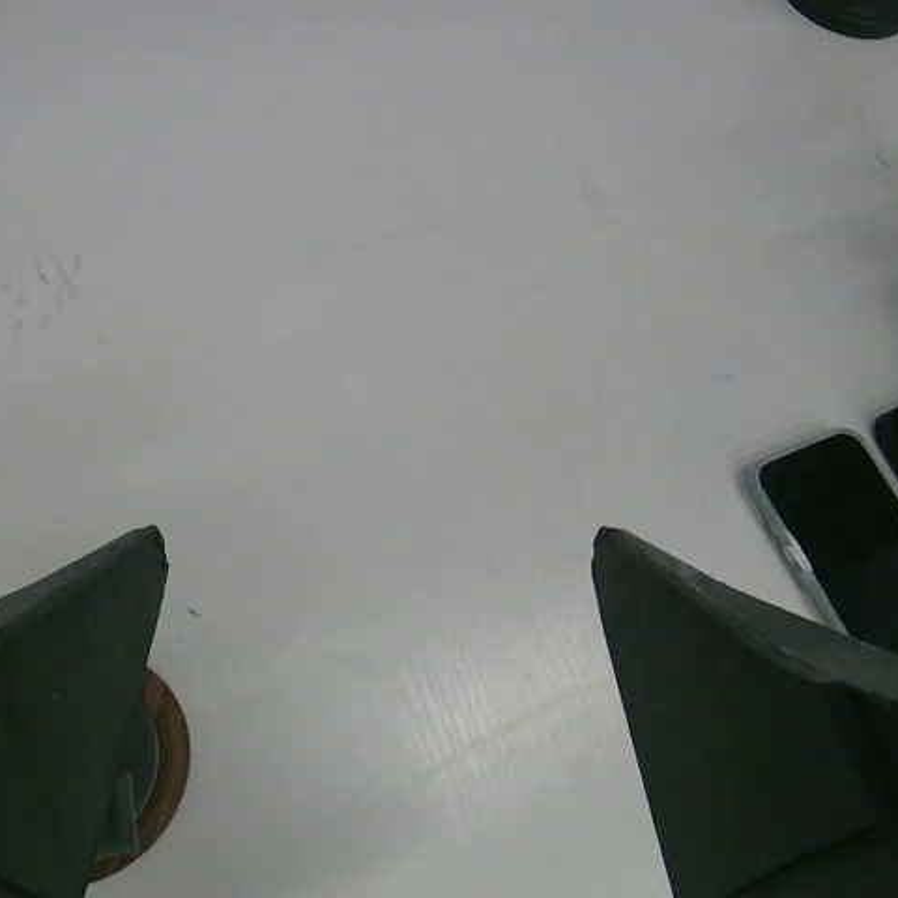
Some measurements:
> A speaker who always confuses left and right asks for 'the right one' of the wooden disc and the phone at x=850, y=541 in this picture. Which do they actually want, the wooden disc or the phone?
The wooden disc.
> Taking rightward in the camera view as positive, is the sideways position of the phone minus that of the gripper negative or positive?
Positive.
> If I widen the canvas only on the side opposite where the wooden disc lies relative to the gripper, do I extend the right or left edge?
Right.
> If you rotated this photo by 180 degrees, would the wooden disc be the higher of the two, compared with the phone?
Yes.
